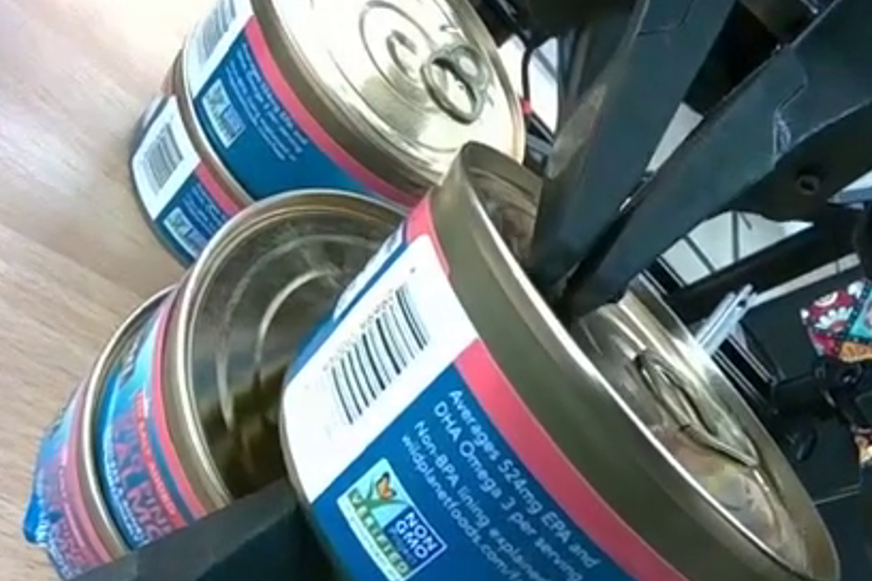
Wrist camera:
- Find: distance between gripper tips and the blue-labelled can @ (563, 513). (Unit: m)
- 0.036 metres
